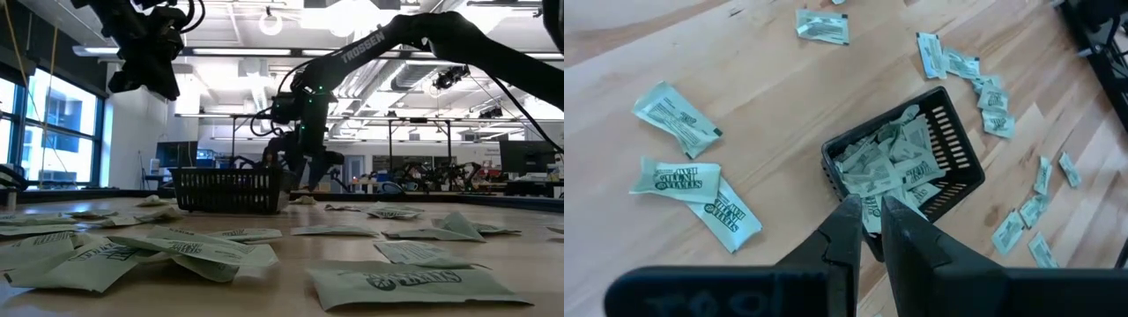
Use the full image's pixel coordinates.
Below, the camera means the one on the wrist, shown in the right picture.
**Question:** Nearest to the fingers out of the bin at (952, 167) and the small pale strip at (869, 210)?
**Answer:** The small pale strip.

